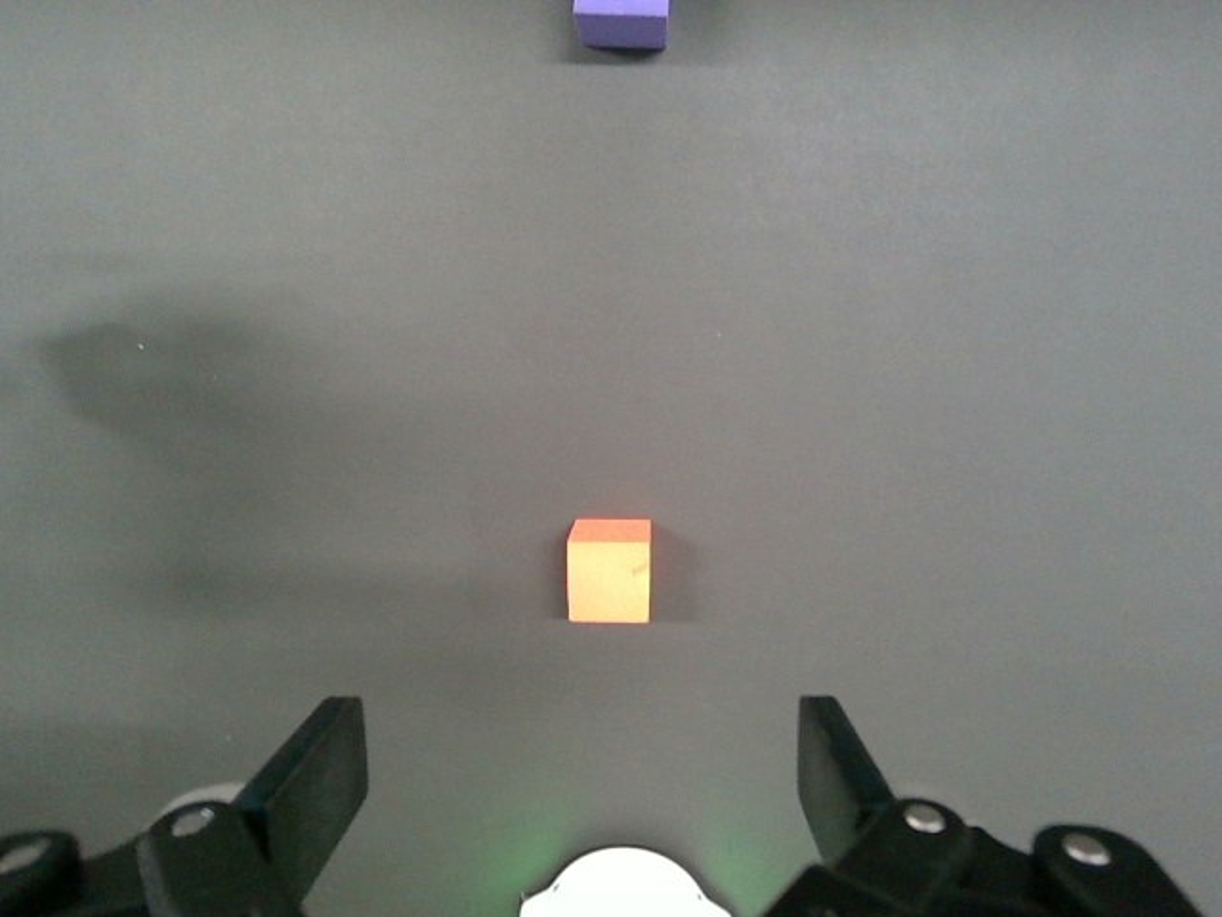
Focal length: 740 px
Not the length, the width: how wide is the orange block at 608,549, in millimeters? roughly 61 mm
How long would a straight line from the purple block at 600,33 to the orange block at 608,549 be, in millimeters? roughly 363 mm
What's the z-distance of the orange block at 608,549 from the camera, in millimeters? roughly 543 mm
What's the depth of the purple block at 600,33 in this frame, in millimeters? roughly 509 mm
